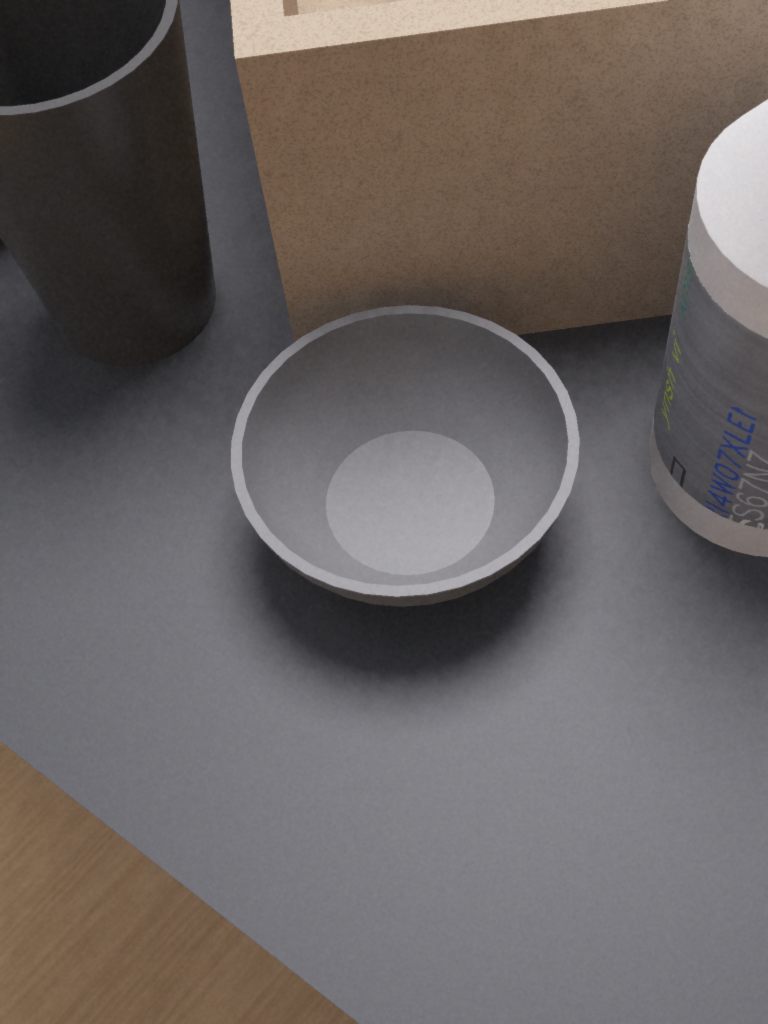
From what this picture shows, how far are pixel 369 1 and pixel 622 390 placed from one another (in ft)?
0.663

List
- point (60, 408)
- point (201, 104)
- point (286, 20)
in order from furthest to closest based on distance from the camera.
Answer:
point (201, 104), point (60, 408), point (286, 20)

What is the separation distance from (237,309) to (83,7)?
0.103m

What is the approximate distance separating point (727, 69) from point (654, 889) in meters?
0.207

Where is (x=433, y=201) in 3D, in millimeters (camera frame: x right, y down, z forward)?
(14, -86, 359)

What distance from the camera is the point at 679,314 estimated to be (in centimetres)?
32.4

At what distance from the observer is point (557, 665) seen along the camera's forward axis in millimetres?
354

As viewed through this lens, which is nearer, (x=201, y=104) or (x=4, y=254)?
(x=4, y=254)

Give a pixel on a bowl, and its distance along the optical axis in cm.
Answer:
[405,454], 38.9 cm

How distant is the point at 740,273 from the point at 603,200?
9.1 centimetres

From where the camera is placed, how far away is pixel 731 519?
0.356m

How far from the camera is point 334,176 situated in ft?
1.140

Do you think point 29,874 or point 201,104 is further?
point 29,874

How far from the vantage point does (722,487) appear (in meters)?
0.347

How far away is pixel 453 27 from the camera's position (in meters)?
0.311

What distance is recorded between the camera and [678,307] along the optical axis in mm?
325

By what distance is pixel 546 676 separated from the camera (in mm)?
353

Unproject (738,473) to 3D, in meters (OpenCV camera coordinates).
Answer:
(0.092, -0.010, 0.338)
